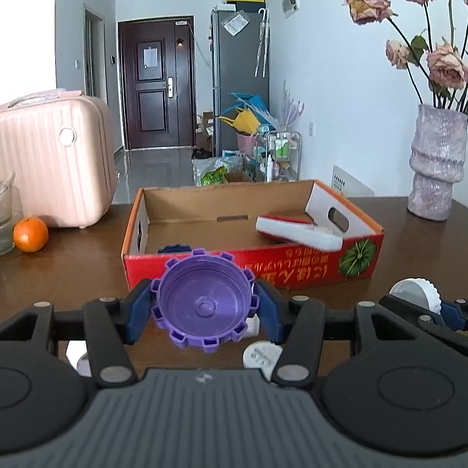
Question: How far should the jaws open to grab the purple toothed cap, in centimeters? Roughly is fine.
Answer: approx. 5 cm

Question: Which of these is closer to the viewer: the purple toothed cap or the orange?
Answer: the purple toothed cap

